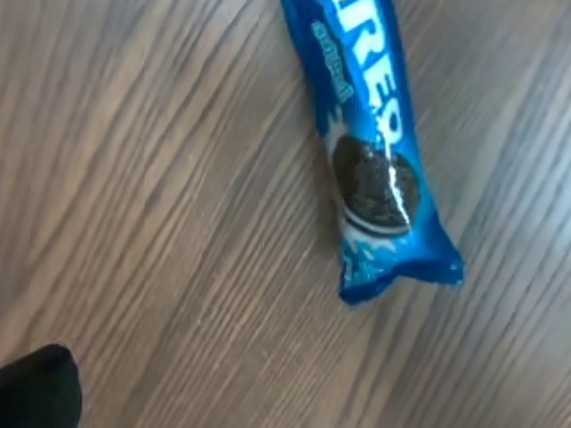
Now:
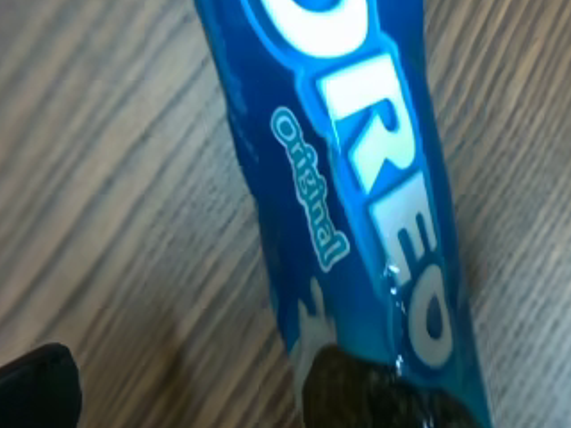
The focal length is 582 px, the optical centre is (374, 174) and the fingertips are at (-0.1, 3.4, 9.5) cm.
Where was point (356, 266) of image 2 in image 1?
[356, 100]
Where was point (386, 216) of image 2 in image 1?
[370, 77]
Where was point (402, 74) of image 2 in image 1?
[378, 4]
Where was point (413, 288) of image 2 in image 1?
[383, 109]
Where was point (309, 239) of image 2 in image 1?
[333, 86]
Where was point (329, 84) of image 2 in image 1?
[341, 14]
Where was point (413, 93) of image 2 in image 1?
[384, 14]
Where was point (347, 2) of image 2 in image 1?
out of view
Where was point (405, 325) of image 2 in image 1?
[379, 125]
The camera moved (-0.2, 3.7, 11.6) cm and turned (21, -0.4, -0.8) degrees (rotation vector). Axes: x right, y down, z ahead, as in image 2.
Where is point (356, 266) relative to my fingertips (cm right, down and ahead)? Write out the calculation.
In image 1: (356, 100)
Lens distortion: small
With the camera's turn undone = (356, 100) rotated by (-21, 0.4, 0.8) degrees = (359, 316)
Shift in y = 316 - 266 = 50 px
Pixels from centre = 316 - 174 = 142 px
Depth = (focal length * move down - pixels from centre * move ahead) / shift = (582 * 3.7 - 142 * 11.6) / 50 = (2153.4 - 1647.2) / 50 = 506.2 / 50 = 10.1 cm
Right of the camera = (x - centre x) * depth / focal length = (356 - 374) * 10.1 / 582 = -0.3 cm
Down from the camera = (y - centre y) * depth / focal length = (266 - 174) * 10.1 / 582 = 1.6 cm
From the fingertips = (right, down, depth) - fingertips = (-0.3, 1.6, 10.1) - (-0.1, 3.4, 9.5) = (-0.2, -1.8, 0.6) cm
Is that point where the fingertips would close? maybe
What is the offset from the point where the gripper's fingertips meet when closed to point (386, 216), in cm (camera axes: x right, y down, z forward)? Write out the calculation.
In image 1: (370, 77)
Lens distortion: small
With the camera's turn undone = (370, 77) rotated by (-21, 0.4, 0.8) degrees = (374, 293)
Shift in y = 293 - 216 = 77 px
Pixels from centre = 293 - 174 = 119 px
Depth = (focal length * move down - pixels from centre * move ahead) / shift = (582 * 3.7 - 119 * 11.6) / 77 = (2153.4 - 1380.4) / 77 = 773 / 77 = 10.0 cm
Right of the camera = (x - centre x) * depth / focal length = (386 - 374) * 10.0 / 582 = 0.2 cm
Down from the camera = (y - centre y) * depth / focal length = (216 - 174) * 10.0 / 582 = 0.7 cm
From the fingertips = (right, down, depth) - fingertips = (0.2, 0.7, 10.0) - (-0.1, 3.4, 9.5) = (0.3, -2.7, 0.5) cm
Is that point where the fingertips would close? no
